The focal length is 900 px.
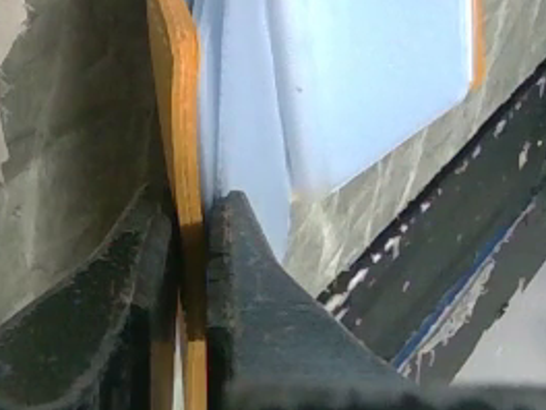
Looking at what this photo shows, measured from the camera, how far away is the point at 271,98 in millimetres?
194

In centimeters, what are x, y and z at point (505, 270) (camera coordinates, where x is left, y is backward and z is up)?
(-10.4, -41.1, -2.8)

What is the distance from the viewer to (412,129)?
23.7cm

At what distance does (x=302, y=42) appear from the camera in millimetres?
194

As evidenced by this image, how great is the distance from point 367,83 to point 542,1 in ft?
0.55

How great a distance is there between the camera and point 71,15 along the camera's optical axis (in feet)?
0.50

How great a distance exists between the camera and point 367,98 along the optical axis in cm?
21.8

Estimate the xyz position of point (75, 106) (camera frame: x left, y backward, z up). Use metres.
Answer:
(0.036, -0.162, 0.018)

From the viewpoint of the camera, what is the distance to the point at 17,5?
0.14 metres

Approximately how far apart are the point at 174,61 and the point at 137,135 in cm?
4.1

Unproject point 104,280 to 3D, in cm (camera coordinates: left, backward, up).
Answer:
(1.9, -10.2, -0.8)

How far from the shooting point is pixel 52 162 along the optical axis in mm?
163

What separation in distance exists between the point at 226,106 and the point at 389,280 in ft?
0.50

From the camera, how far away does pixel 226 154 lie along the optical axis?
7.02 inches

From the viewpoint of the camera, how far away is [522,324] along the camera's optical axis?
0.48m
